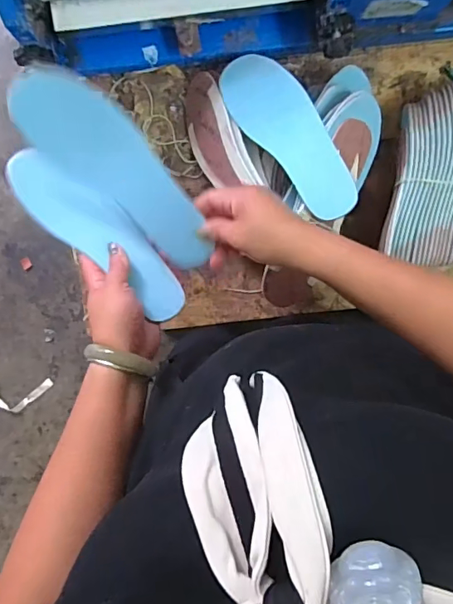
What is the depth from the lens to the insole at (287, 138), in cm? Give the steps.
Opposite edges: (232, 61), (351, 210)
Real size across the view ≈ 22.5 cm
Size in the image = √((351 - 232)² + (210 - 61)²) = 191 px
Focal length ≈ 480 px
Distance from the camera = focal length × real size / size in the image = 480 × 22.5 / 191 = 56.5 cm
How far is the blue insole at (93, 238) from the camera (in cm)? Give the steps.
Opposite edges: (12, 157), (183, 306)
Real size across the view ≈ 23.9 cm
Size in the image = √((183 - 12)² + (306 - 157)²) = 227 px
Distance from the camera = focal length × real size / size in the image = 480 × 23.9 / 227 = 50.5 cm
